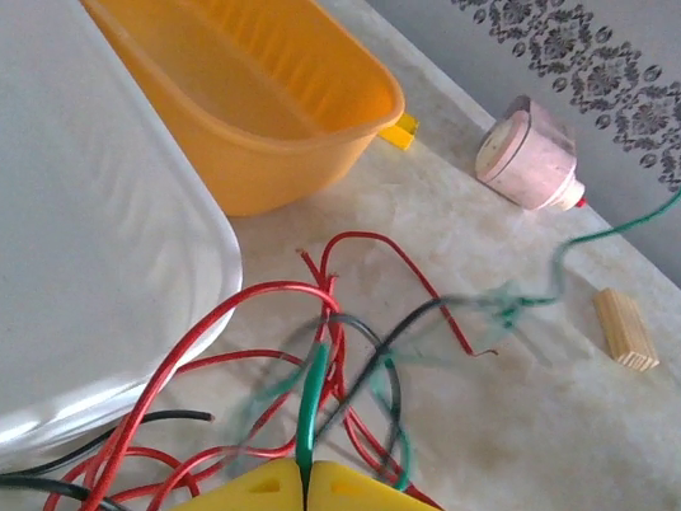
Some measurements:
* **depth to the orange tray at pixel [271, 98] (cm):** 36.3
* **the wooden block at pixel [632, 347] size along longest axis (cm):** 6.4
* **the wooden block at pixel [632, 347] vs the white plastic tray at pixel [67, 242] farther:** wooden block
